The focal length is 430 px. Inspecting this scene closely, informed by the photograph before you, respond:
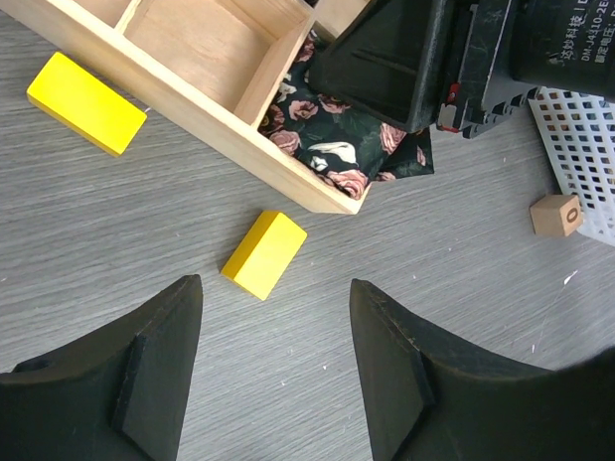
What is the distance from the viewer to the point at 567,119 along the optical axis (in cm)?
37.6

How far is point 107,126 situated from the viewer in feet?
0.679

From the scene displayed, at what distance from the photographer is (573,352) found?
1.592 ft

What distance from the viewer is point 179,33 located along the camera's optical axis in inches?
9.60

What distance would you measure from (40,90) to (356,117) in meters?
0.152

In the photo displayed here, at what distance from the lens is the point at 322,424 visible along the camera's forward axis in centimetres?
31.9

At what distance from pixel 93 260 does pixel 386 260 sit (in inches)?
8.28

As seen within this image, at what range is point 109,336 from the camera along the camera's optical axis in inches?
3.46

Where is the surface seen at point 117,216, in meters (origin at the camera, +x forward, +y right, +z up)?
(0.236, -0.107, 0.008)

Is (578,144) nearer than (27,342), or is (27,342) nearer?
(27,342)

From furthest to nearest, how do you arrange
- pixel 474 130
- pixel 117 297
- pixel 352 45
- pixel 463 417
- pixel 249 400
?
1. pixel 249 400
2. pixel 117 297
3. pixel 352 45
4. pixel 474 130
5. pixel 463 417

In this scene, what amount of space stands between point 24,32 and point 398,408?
243 mm

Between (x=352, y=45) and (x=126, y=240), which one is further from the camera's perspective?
(x=126, y=240)

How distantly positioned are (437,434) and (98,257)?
21.5 cm

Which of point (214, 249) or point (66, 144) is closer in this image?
point (66, 144)

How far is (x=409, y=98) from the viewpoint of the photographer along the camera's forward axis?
0.189 meters

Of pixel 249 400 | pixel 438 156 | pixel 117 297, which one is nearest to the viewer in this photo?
pixel 117 297

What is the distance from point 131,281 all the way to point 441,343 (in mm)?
202

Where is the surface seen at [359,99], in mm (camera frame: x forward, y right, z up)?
(208, 24, 63)

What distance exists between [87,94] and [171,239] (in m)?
0.091

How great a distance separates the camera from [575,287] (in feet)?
1.572

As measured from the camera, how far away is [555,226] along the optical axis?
411mm

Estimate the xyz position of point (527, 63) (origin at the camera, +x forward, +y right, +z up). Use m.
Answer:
(0.159, 0.079, 0.060)
